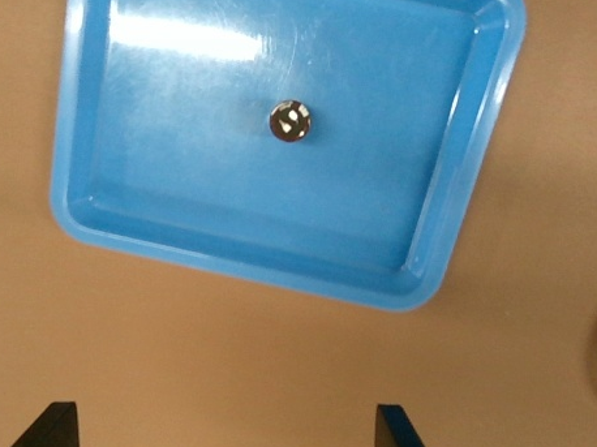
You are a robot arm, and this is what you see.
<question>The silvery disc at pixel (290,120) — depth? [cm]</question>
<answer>It's about 37.2 cm away.</answer>
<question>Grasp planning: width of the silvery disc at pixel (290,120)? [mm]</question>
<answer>Somewhere near 31 mm.</answer>
